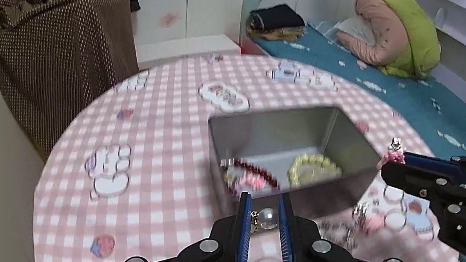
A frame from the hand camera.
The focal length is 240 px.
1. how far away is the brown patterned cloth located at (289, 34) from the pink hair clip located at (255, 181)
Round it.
Roughly 134cm in a straight line.
